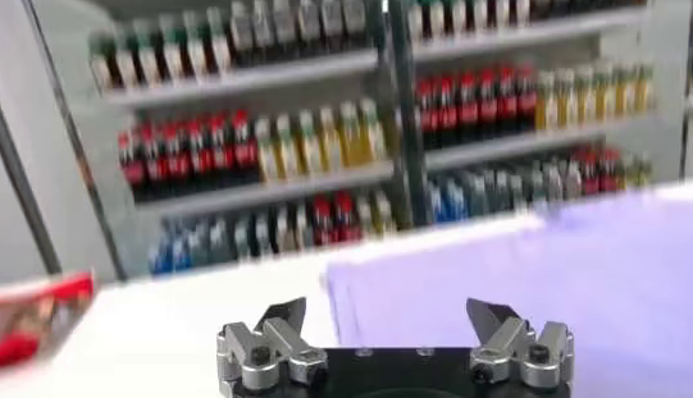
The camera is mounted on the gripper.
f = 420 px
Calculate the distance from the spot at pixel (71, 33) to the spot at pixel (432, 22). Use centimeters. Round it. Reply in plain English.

The spot at pixel (71, 33) and the spot at pixel (432, 22) sit about 105 centimeters from each other.

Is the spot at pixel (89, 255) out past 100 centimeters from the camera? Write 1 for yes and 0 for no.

1

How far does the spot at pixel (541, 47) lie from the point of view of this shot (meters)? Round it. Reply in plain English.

Looking through the camera, the spot at pixel (541, 47) is about 1.40 meters away.

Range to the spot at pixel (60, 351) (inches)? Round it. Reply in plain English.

The spot at pixel (60, 351) is at a depth of 16 inches.

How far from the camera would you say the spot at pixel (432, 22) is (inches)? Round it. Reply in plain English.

The spot at pixel (432, 22) appears at a camera distance of 49 inches.

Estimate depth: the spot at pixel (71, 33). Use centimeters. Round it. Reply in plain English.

The distance between the lens and the spot at pixel (71, 33) is 125 centimeters.

